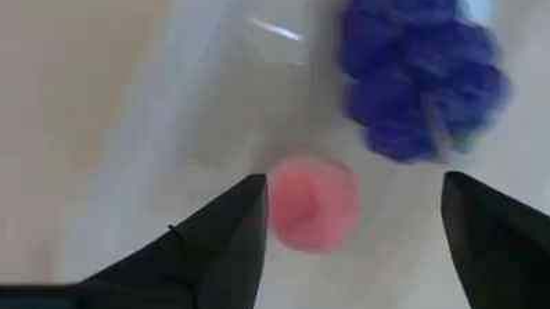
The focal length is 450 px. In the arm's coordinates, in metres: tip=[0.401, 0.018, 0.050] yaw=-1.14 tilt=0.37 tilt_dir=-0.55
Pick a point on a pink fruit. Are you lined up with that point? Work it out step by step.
Pink fruit: at (312, 204)
Going straight down, the gripper lands at: (291, 142)
Gap right in the picture ≈ 0.005 m
Gap up in the picture ≈ -0.020 m
Picture right, in the arm's axes = (cos(yaw), sin(yaw)) = (cos(-1.14), sin(-1.14)) = (0.418, -0.909)
Picture up, in the arm's axes = (-sin(yaw), cos(yaw)) = (0.909, 0.418)
Move = gap right × picture right + gap up × picture up = 0.005 × (0.418, -0.909) + (-0.020) × (0.909, 0.418) = (-0.016, -0.013) m
Goal = tip + move = (0.401, 0.018) + (-0.016, -0.013) = (0.385, 0.005) m
Distance to move = √((-0.016)² + (-0.013)²) = 0.021 m
Lined up (within 0.02 m)? 0.021 ≥ 0.02, so no
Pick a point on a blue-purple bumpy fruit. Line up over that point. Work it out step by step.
Blue-purple bumpy fruit: at (423, 60)
Going straight down, the gripper lands at: (291, 142)
Gap right in the picture ≈ 0.027 m
Gap up in the picture ≈ 0.030 m
Picture right, in the arm's axes = (cos(yaw), sin(yaw)) = (cos(-1.14), sin(-1.14)) = (0.418, -0.909)
Picture up, in the arm's axes = (-sin(yaw), cos(yaw)) = (0.909, 0.418)
Move = gap right × picture right + gap up × picture up = 0.027 × (0.418, -0.909) + 0.030 × (0.909, 0.418) = (0.039, -0.012) m
Goal = tip + move = (0.401, 0.018) + (0.039, -0.012) = (0.440, 0.006) m
Distance to move = √(0.039² + (-0.012)²) = 0.041 m
Lined up before moving (within 0.02 m)? 0.041 ≥ 0.02, so no
